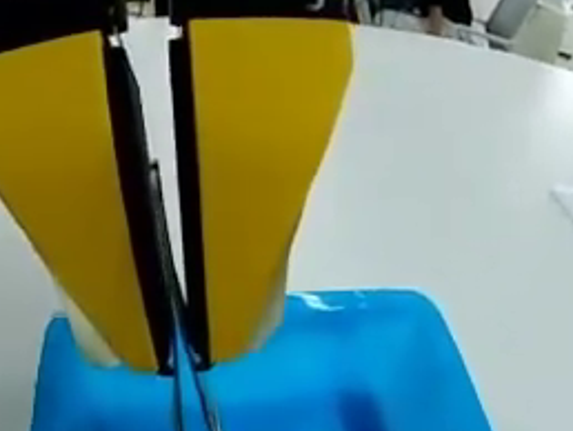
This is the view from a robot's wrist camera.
Input: Give me the range from the camera to point 554,398. Round it.
Output: Point 554,398 is at a depth of 18 cm.
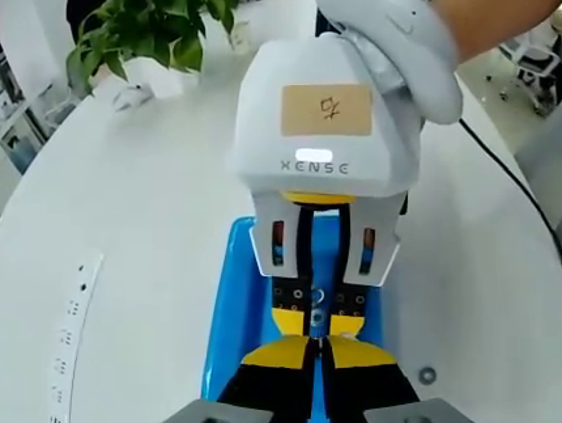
Input: Give me the range from the camera to point 448,246. Round it.
Output: Point 448,246 is at a depth of 24 cm.
